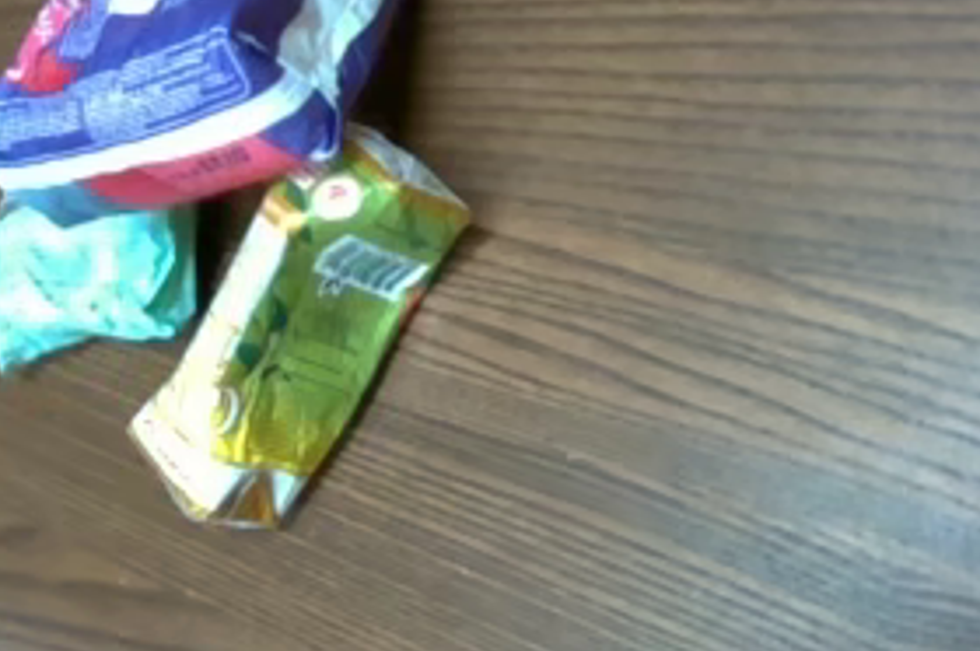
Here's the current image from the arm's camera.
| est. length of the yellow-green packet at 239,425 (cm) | 13.4 |
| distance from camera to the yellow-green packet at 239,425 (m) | 0.361 |
